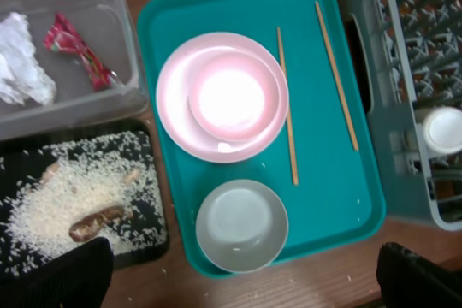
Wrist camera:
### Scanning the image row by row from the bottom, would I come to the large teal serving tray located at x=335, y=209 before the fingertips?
no

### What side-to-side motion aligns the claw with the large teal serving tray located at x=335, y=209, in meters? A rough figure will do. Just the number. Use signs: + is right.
+0.14

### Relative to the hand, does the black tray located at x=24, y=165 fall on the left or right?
left

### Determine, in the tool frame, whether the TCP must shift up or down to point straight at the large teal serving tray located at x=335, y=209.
down

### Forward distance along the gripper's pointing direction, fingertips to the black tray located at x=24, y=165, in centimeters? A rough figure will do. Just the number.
26

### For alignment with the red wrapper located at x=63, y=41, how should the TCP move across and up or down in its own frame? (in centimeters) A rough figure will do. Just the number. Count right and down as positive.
-24, -5

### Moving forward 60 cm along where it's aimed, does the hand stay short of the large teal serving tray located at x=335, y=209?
no

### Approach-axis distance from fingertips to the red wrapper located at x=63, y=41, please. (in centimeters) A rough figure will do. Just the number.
32

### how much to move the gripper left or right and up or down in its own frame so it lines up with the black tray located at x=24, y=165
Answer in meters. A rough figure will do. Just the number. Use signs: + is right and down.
-0.30, +0.11

